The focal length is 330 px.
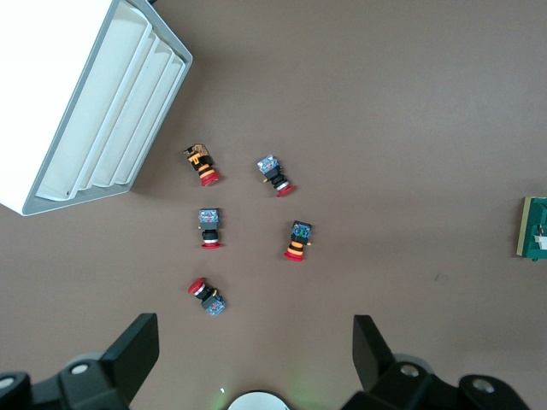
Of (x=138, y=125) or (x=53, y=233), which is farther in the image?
(x=53, y=233)

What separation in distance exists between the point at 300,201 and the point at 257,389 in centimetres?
42.6

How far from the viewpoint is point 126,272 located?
2.229 ft

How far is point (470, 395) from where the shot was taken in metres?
0.093

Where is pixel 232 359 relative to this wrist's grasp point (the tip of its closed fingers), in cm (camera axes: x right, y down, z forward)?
(-8.5, 26.3, 54.7)

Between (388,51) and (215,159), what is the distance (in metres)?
0.383

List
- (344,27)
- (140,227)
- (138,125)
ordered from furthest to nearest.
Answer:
(140,227) → (344,27) → (138,125)

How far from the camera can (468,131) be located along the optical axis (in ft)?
2.099

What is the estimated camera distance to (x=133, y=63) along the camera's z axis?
0.428 m

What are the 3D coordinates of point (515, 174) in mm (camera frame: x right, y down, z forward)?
(477, -68, 654)

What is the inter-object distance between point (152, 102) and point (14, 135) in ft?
0.770

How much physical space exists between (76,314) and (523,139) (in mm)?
976

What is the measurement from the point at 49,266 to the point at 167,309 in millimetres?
257

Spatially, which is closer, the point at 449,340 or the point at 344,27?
the point at 344,27

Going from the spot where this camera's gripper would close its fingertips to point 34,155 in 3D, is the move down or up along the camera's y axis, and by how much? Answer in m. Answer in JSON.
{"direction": "up", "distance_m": 0.122}

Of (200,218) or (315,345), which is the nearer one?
(200,218)

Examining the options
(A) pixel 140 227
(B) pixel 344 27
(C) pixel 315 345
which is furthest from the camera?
(C) pixel 315 345

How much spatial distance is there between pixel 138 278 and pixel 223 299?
180 mm

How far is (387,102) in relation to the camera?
0.629m

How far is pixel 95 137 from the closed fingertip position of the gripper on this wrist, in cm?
39.6

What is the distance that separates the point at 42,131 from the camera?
1.174ft

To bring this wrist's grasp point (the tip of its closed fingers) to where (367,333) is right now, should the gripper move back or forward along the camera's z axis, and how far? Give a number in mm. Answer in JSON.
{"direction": "back", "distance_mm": 33}

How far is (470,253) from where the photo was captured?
0.679 meters

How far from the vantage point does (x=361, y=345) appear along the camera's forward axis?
5.31 inches

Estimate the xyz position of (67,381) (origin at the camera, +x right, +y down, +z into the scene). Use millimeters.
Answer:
(-64, 53, 101)

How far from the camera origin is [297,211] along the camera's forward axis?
0.661m

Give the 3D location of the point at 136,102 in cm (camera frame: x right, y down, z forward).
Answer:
(-21.5, -16.2, 50.6)
